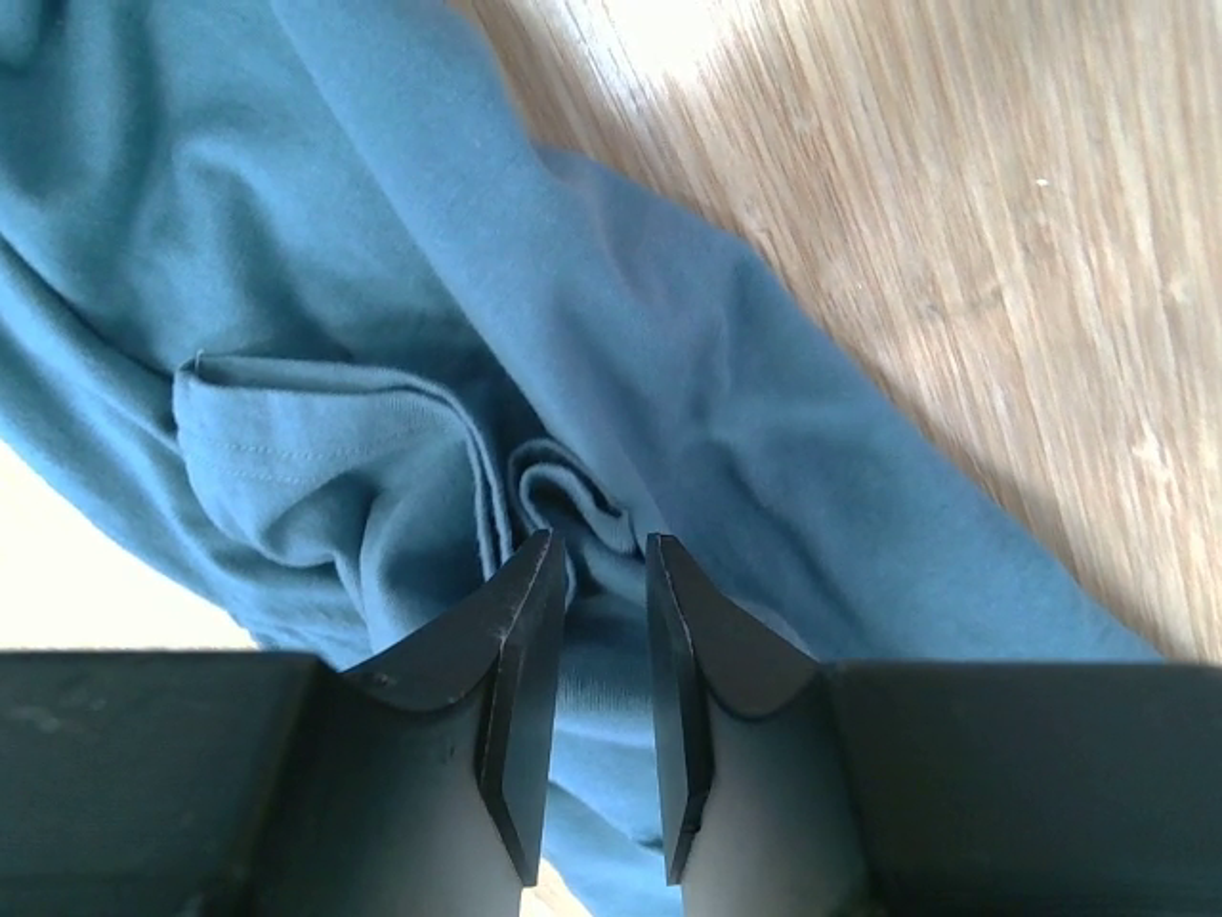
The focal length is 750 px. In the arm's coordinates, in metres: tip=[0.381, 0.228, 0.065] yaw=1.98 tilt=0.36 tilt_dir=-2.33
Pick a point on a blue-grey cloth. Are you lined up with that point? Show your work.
Blue-grey cloth: at (337, 339)
Going straight down, the gripper lands at: (610, 508)
Error right in the picture ≈ -0.070 m
Error up in the picture ≈ 0.024 m
Picture right, in the arm's axes = (cos(yaw), sin(yaw)) = (cos(1.98), sin(1.98)) = (-0.398, 0.917)
Picture up, in the arm's axes = (-sin(yaw), cos(yaw)) = (-0.917, -0.398)
Move = error right * picture right + error up * picture up = -0.070 * (-0.398, 0.917) + 0.024 * (-0.917, -0.398) = (0.006, -0.074) m
Target = tip + move = (0.381, 0.228) + (0.006, -0.074) = (0.387, 0.154) m
Distance to move = sqrt(0.006^2 + (-0.074)^2) = 0.074 m
Lined up (within 0.02 m)? 0.074 >= 0.02, so no
